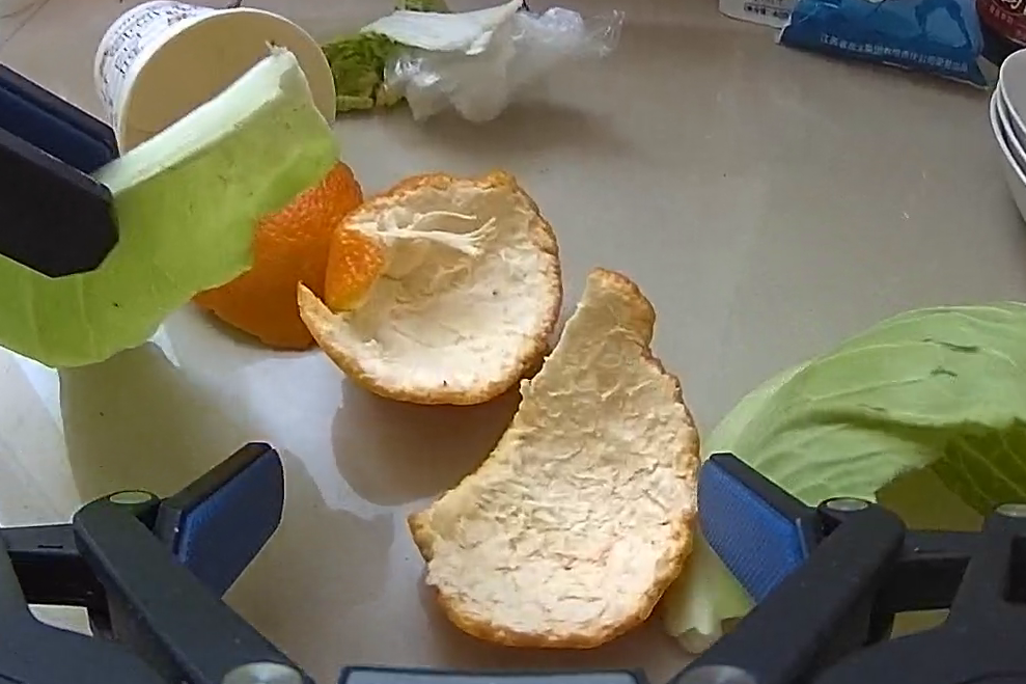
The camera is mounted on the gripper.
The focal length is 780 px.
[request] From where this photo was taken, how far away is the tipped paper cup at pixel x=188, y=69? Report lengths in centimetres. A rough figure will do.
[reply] 20 centimetres
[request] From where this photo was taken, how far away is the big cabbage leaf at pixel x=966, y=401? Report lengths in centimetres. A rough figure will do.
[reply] 12 centimetres
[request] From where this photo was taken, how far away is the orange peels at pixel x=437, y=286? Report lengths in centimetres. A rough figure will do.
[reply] 20 centimetres
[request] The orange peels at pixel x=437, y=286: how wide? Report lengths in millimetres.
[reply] 68 millimetres
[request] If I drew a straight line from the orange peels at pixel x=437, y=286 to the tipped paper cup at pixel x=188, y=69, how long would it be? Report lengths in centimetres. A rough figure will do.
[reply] 10 centimetres
